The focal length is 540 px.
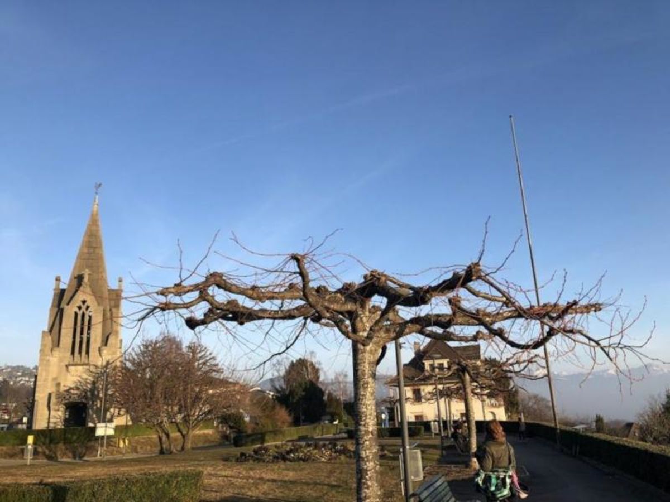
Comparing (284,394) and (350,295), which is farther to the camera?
(284,394)

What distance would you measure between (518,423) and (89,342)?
1628 inches

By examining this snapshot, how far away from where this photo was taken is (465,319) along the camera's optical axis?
8.16m

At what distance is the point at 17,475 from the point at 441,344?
1818 cm

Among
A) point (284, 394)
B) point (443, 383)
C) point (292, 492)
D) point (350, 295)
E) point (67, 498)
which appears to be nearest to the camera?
point (350, 295)

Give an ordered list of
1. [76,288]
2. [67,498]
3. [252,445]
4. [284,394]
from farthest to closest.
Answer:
[284,394] → [76,288] → [252,445] → [67,498]

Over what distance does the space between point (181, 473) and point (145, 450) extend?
123 ft

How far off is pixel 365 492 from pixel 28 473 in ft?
69.8

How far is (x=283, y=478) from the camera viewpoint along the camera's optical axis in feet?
61.3

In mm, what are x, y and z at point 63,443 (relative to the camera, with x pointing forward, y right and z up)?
(42406, -21249, -15122)

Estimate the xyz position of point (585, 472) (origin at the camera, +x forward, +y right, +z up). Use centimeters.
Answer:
(1914, 886, -783)

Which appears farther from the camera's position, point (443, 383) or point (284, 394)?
point (284, 394)

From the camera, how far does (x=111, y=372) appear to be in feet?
164

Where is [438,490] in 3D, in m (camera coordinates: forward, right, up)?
(8.88, 1.70, -3.93)

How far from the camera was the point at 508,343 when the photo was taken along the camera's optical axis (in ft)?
27.1

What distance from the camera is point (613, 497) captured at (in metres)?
13.7

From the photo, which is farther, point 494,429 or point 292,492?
point 292,492

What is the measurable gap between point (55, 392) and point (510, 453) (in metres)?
53.2

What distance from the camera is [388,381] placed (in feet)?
94.0

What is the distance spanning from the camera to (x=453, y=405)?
233 feet

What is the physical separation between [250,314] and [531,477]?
14280 mm

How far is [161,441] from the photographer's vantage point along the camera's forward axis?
129 feet

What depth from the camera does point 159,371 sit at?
127ft
